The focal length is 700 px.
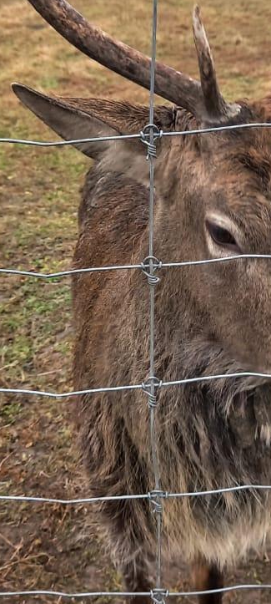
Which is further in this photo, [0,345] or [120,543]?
[0,345]

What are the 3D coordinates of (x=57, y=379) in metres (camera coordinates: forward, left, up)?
(4.10, 0.44, -0.43)

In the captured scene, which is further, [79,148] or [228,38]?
[228,38]

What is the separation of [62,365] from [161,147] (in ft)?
7.97

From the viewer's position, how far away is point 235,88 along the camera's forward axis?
9620 millimetres

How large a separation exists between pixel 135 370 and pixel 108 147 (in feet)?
2.25

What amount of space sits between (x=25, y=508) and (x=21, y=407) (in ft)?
2.29

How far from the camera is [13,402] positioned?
157 inches

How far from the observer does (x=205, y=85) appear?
161cm

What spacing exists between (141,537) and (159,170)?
1.21 m

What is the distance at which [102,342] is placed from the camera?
2418 mm

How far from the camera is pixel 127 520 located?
240 cm

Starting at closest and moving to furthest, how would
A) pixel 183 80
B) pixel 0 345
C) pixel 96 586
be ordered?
pixel 183 80 < pixel 96 586 < pixel 0 345

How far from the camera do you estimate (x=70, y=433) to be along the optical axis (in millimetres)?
3739

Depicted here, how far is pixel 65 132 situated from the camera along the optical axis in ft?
6.09

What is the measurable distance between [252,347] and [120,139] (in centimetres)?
63

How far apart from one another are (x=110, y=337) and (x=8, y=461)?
4.96ft

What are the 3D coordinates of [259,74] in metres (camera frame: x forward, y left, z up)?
(10.52, -1.94, 3.53)

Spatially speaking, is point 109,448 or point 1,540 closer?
point 109,448

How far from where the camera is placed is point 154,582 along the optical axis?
2576 millimetres

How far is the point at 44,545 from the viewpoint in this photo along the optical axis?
10.4 feet

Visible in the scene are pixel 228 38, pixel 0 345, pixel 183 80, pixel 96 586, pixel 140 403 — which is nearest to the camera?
pixel 183 80

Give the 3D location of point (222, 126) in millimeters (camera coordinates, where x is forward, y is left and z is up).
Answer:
(1721, -218, 441)
